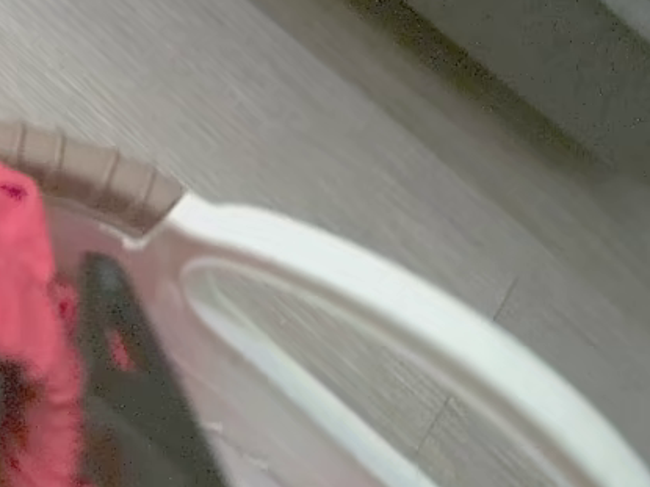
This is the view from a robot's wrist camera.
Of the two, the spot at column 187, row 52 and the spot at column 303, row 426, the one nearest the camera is the spot at column 303, row 426.
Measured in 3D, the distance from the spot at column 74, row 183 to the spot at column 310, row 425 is 67mm.
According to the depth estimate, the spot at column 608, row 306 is 402mm from the camera.
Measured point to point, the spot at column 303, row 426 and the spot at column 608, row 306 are 275mm apart.
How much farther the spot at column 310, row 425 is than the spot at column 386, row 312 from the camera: 34mm.
